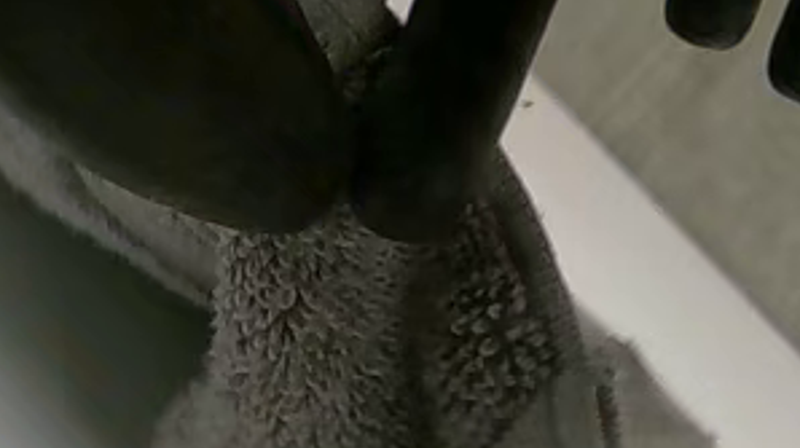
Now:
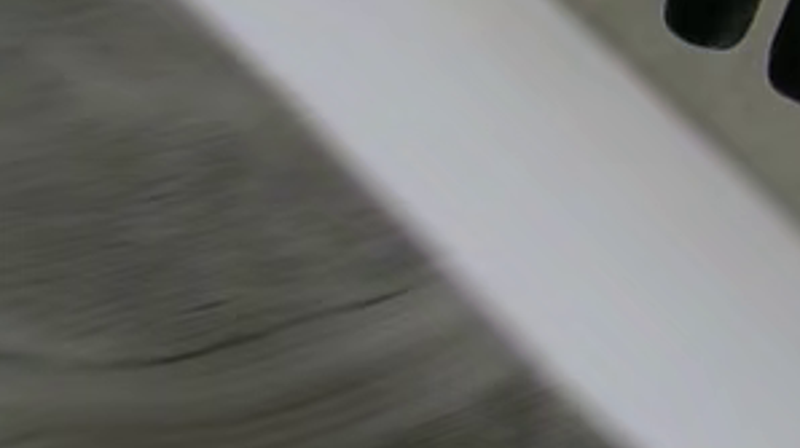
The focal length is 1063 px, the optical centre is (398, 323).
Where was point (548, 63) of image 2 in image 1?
[569, 183]
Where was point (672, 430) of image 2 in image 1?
out of view
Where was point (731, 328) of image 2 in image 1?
out of view
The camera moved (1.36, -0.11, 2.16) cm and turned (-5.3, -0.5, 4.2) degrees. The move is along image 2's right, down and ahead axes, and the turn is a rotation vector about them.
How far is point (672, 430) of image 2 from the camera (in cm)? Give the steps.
Same point in image 1: out of view, so can't triangulate
Depth ≈ 41.7 cm
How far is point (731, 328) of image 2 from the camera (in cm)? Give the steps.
Same point in image 1: out of view, so can't triangulate
Depth ≈ 50.2 cm
